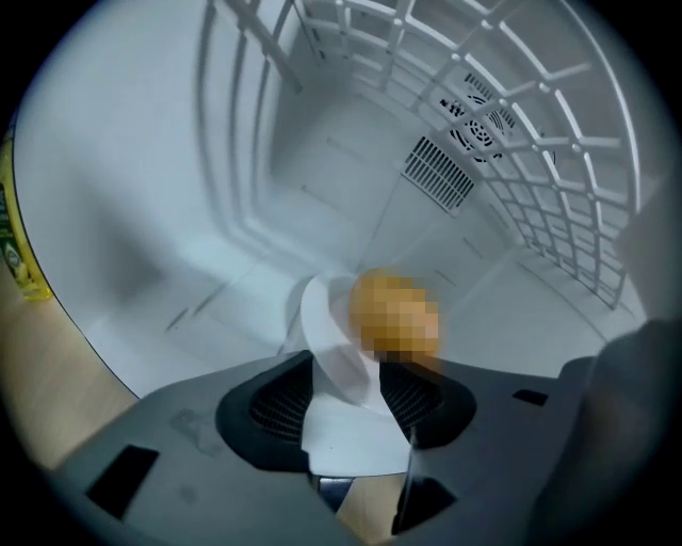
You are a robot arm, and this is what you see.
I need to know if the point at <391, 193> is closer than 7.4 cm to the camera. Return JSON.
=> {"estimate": false}
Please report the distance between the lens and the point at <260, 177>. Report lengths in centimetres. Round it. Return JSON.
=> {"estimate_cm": 15}
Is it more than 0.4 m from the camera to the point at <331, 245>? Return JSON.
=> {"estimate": false}
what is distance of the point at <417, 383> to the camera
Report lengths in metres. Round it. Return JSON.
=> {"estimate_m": 0.06}
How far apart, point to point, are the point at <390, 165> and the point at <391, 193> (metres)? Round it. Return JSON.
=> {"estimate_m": 0.03}
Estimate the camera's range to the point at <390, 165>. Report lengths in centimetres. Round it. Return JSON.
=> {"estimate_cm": 15}
